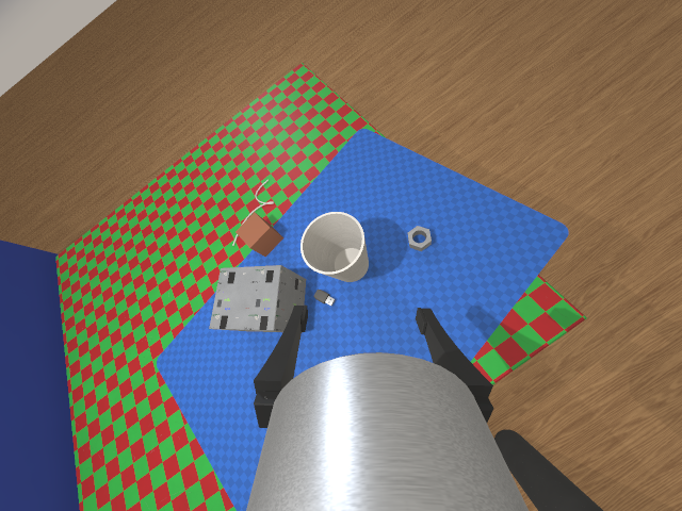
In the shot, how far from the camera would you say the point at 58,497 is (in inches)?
15.93

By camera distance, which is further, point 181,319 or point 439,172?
point 181,319

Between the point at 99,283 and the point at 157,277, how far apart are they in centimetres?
16.6

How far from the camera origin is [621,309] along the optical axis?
2.595ft

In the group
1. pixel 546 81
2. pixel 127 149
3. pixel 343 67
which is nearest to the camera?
pixel 546 81

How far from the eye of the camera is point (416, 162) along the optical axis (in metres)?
0.45

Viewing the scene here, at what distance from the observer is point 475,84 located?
1.20 metres

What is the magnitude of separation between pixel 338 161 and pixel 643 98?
1.32 metres

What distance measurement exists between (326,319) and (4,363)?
58.2 centimetres

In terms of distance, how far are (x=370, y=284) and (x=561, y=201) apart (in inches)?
38.04

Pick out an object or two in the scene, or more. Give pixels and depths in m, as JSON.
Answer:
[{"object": "cup", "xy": [336, 247], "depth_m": 0.410}, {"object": "nut", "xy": [422, 232], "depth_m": 0.391}, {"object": "plug", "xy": [324, 297], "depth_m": 0.403}, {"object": "cube", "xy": [259, 234], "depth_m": 0.429}, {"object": "box", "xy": [256, 298], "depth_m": 0.346}]

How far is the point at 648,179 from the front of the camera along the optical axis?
34.68 inches

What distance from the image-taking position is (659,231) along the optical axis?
82.7cm

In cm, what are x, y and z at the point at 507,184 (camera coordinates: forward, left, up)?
(100.9, -66.3, 28.2)

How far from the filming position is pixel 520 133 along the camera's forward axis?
3.479 ft

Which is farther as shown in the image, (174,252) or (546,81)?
(546,81)

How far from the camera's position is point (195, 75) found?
1.91 m

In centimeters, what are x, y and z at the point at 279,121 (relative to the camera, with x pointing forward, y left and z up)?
(57.4, 13.9, 30.3)
